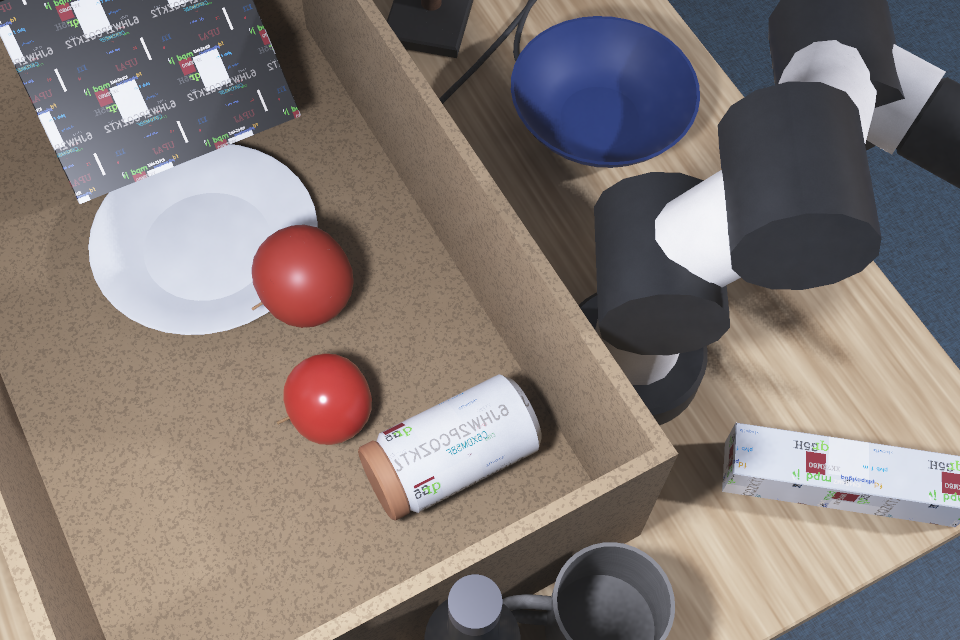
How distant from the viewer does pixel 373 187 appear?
1.035m

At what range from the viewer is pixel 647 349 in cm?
82.4

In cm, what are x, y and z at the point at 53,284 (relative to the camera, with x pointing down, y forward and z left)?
(-3.0, 98.1, 36.5)

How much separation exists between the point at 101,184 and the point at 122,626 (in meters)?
0.353

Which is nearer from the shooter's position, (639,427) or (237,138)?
(639,427)

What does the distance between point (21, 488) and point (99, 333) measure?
197 mm

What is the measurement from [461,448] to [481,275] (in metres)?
0.160

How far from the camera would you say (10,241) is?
100.0cm

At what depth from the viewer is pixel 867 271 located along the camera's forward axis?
100.8 cm

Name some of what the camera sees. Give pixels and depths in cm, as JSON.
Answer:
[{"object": "plate", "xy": [194, 239], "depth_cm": 100.1}, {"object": "mug", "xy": [603, 597], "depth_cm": 86.2}]

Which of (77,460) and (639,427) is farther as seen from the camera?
(77,460)

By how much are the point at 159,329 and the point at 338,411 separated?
183 mm

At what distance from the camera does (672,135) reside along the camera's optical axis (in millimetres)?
1038

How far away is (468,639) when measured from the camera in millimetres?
649

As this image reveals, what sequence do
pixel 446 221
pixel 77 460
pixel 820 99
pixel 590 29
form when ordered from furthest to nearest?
pixel 590 29 → pixel 446 221 → pixel 77 460 → pixel 820 99

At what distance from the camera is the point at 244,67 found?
96.5cm

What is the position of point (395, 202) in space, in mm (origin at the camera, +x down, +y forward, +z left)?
(-105, 1028, 76)

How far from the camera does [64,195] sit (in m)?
1.024
